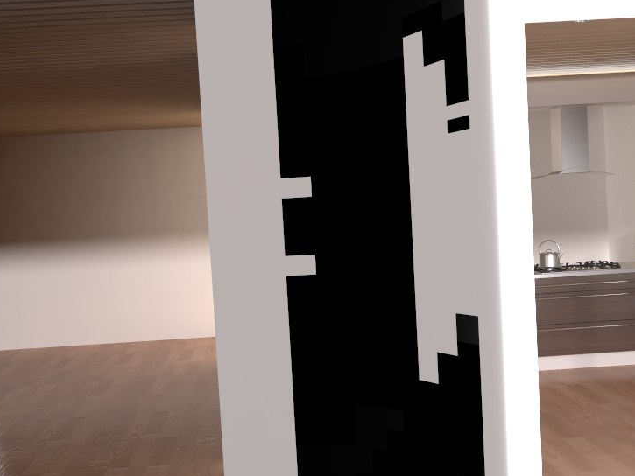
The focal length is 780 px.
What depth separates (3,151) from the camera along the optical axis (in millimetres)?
9621

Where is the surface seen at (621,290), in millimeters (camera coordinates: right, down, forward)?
(2770, 476, 7223)

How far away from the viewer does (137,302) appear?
9.85 metres

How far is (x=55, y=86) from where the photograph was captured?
5940 millimetres

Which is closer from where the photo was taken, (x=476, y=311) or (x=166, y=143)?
(x=476, y=311)

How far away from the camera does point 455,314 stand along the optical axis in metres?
3.65

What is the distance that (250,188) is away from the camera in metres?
3.54

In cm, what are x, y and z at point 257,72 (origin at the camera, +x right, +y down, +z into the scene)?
(-28, -75, 352)

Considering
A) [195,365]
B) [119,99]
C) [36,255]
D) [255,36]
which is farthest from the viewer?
[36,255]

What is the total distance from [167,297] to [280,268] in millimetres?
6575

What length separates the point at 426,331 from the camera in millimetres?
3646

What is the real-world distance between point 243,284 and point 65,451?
9.16 feet

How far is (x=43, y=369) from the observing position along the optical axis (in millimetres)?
8413

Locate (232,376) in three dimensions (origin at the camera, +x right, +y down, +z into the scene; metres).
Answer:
(-0.39, 0.64, 3.58)

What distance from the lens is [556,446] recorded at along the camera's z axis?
5.17 metres

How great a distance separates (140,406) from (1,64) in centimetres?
316

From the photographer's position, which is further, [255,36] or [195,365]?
[195,365]

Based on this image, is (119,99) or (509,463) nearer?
(509,463)

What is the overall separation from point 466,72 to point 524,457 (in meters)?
1.83

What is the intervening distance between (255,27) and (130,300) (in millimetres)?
6905

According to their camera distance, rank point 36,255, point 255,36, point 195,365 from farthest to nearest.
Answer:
point 36,255
point 195,365
point 255,36

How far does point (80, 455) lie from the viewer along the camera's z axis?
17.8ft

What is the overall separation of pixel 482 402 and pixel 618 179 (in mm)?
7091
